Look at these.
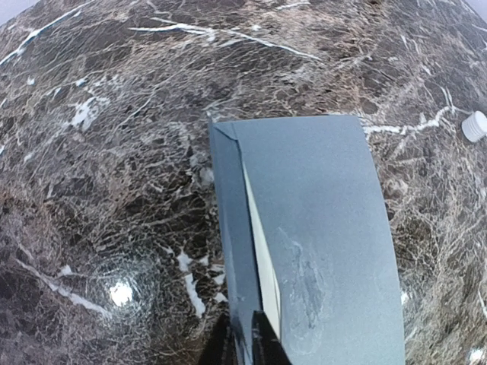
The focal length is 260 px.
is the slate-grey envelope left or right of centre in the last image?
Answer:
right
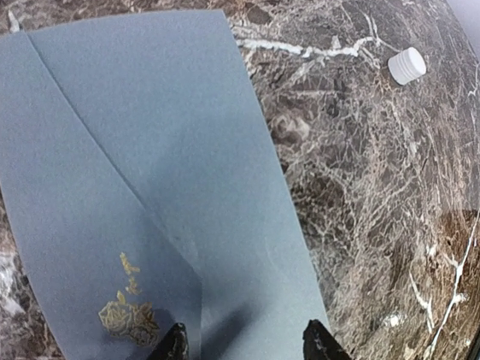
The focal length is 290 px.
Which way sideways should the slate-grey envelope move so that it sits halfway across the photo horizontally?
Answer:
right
